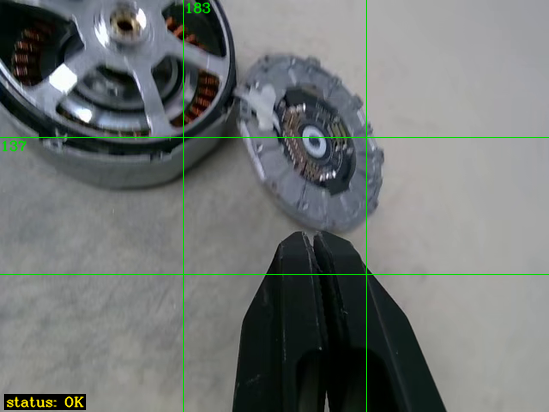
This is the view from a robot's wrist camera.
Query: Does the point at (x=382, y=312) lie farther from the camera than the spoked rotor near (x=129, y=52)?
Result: No.
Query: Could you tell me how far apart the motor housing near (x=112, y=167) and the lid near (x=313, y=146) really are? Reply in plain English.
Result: Straight line: 0.086 m.
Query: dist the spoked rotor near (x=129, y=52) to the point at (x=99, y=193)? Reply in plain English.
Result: Roughly 0.052 m in a straight line.
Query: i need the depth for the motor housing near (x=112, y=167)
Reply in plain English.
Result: Around 0.114 m.
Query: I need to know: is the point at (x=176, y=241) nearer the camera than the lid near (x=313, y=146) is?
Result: Yes.
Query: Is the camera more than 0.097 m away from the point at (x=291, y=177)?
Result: Yes.
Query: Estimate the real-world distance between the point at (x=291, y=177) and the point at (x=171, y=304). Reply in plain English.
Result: Somewhere around 0.070 m.
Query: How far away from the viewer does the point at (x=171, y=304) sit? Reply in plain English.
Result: 0.127 m, roughly.
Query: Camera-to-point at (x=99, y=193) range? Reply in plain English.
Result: Depth: 0.128 m.
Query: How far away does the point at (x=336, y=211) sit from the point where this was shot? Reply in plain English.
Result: 0.152 m.
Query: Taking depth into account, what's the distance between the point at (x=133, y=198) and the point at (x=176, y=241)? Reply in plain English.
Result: That's roughly 0.024 m.
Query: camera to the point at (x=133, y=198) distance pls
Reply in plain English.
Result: 0.133 m from the camera.
